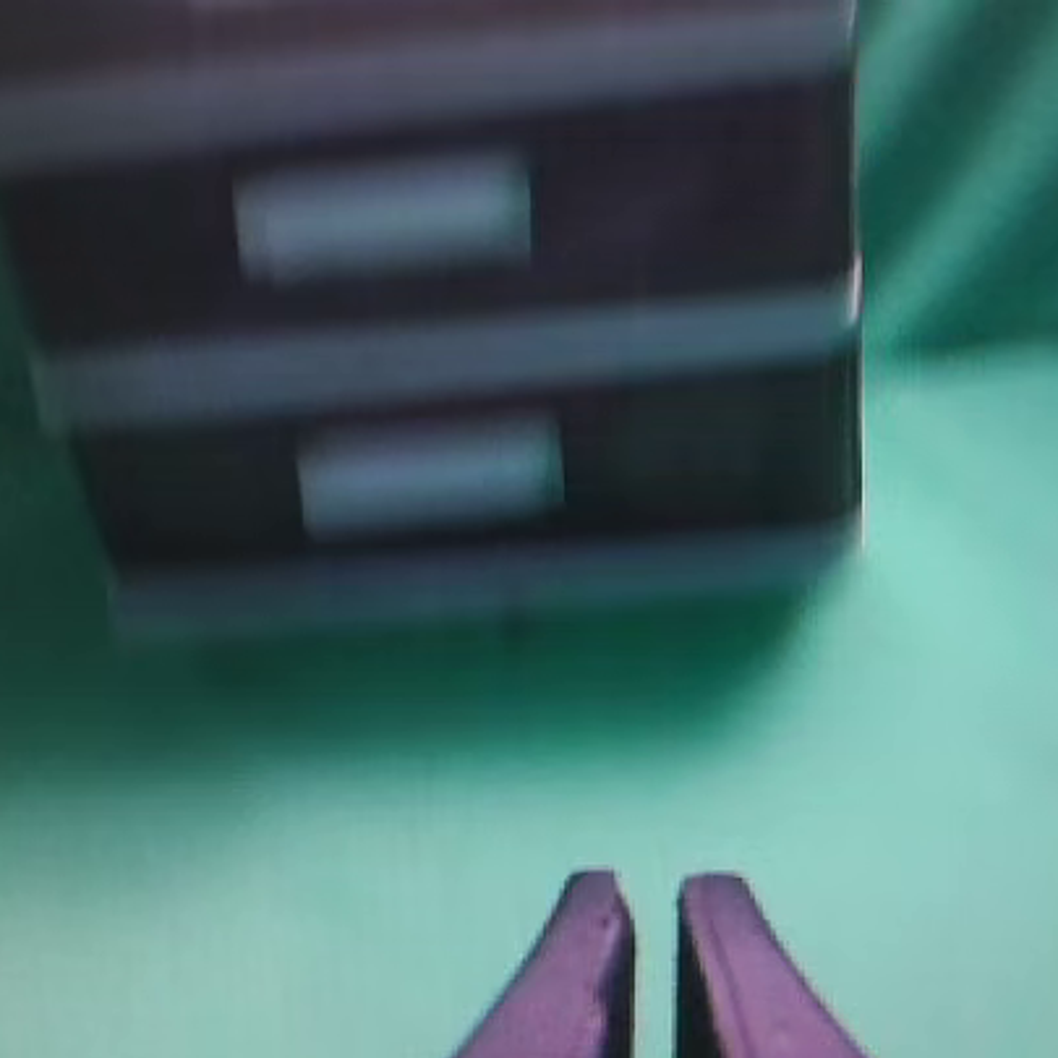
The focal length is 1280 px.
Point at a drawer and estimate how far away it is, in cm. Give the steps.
Position in the image: (745, 450)
Edges: (97, 518), (858, 435)
Apparent size = √((858 - 97)² + (518 - 435)²) = 766 px
Real size ≈ 31.6 cm
Depth = focal length · real size / apparent size = 1280 · 31.6 / 766 = 52.8 cm
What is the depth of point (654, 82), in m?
0.438
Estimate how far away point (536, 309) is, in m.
0.479
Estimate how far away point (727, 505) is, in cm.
50.8
